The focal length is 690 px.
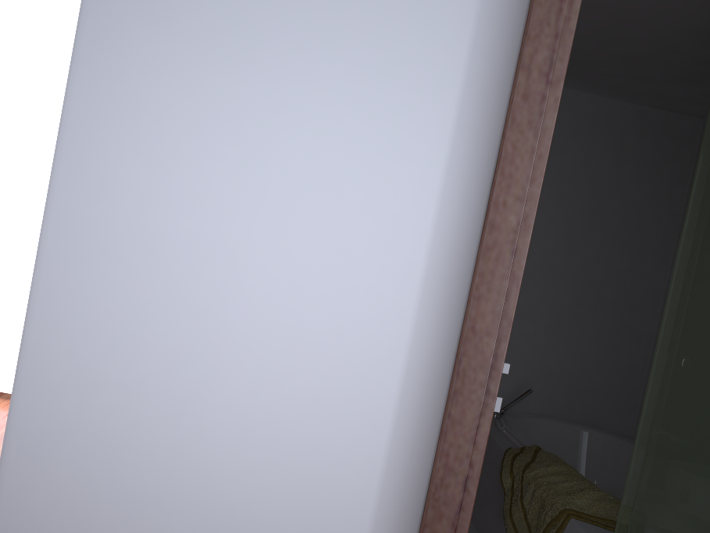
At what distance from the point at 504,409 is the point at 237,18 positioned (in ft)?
10.1

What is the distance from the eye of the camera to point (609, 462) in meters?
3.77

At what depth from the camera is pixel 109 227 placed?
3.81ft

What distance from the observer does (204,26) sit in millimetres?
1158

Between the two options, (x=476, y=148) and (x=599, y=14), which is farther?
(x=599, y=14)

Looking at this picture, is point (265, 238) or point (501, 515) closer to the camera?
point (265, 238)

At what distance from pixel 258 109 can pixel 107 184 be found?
0.28 meters

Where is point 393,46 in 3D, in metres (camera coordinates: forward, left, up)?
(1.19, -0.07, 0.38)

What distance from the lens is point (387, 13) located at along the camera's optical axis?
1.19 m

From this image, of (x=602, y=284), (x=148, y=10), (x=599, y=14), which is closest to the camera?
(x=148, y=10)

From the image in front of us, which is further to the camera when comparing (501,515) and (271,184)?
(501,515)

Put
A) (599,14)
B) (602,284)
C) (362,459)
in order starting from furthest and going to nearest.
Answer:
(602,284) > (599,14) > (362,459)

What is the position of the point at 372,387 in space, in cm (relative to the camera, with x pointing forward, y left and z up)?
(122, -3, -21)

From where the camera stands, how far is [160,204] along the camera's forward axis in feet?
3.83

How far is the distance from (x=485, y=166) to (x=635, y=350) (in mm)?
3240

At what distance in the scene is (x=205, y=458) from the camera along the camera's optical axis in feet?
3.94

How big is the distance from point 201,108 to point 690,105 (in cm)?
340

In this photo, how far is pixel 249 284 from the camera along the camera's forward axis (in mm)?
1191

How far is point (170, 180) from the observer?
46.0 inches

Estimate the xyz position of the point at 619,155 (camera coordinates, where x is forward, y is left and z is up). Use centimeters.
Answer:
(399, -150, 63)

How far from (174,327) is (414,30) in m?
0.65

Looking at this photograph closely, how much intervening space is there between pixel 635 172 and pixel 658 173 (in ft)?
0.44

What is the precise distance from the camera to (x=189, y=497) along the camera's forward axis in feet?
3.94
